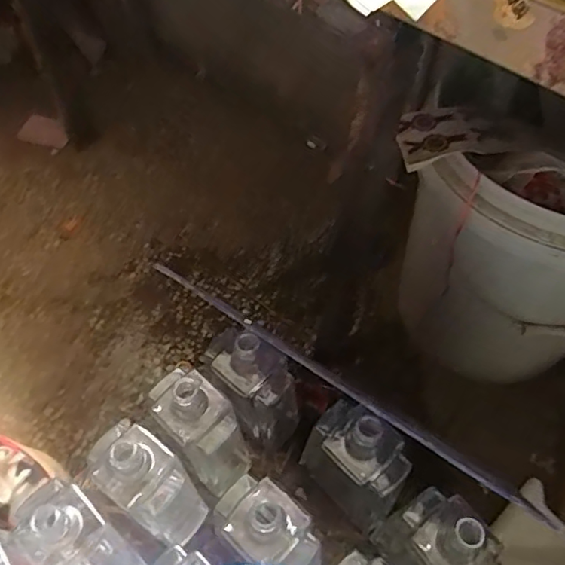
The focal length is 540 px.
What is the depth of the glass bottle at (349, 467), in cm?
54.8
